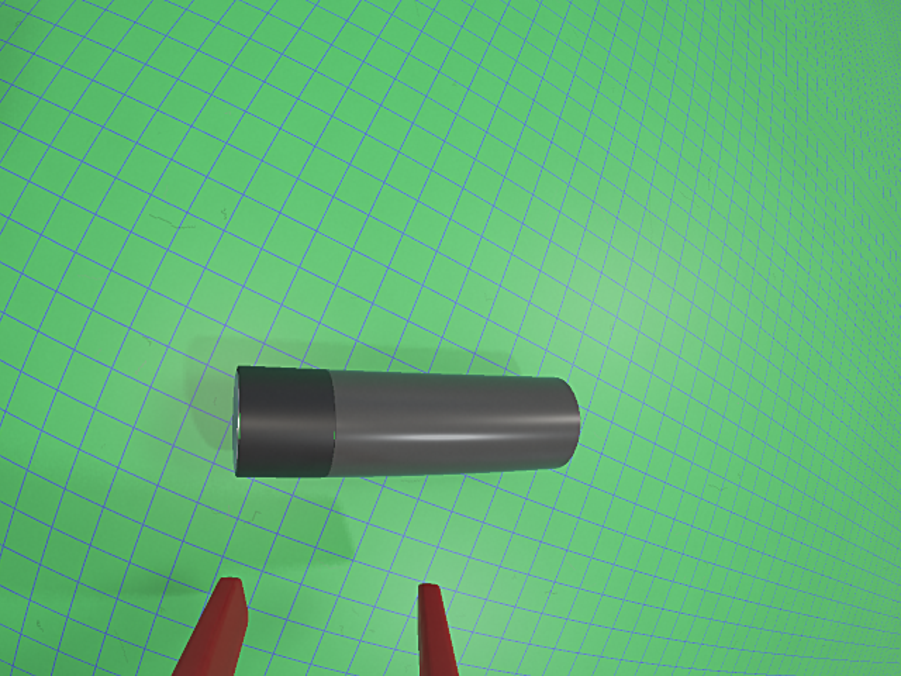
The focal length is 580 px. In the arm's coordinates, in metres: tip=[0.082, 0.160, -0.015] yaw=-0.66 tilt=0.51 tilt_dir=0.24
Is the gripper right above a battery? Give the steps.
Battery: pixel (397, 423)
Going straight down, the gripper lands at: (313, 576)
Error right in the image ~ 0.012 m
Error up in the image ~ 0.035 m
Image right, in the arm's axes = (cos(yaw), sin(yaw)) = (cos(-0.66), sin(-0.66)) = (0.790, -0.613)
Image up, in the arm's axes = (-sin(yaw), cos(yaw)) = (0.613, 0.790)
Move = error right * image right + error up * image up = 0.012 * (0.790, -0.613) + 0.035 * (0.613, 0.790) = (0.031, 0.020) m
Goal = tip + move = (0.082, 0.160) + (0.031, 0.020) = (0.113, 0.180) m
Length of the move = sqrt(0.031**2 + 0.020**2) = 0.037 m
Lined up (within 0.02 m)? 0.037 >= 0.02, so no
